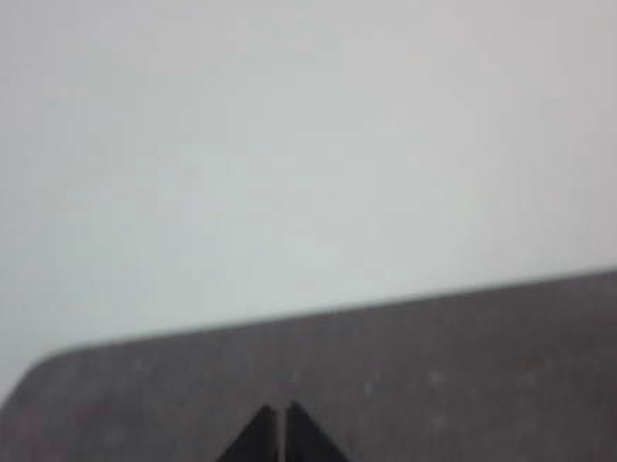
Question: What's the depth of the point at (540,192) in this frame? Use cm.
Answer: 77 cm, roughly.

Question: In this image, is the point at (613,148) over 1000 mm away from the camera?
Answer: No.

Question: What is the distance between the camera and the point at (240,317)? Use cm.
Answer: I'd say 77 cm.

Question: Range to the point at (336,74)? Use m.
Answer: Somewhere near 0.71 m.

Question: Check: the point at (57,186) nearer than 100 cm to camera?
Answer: Yes.

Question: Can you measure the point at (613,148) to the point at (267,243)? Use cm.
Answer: I get 41 cm.

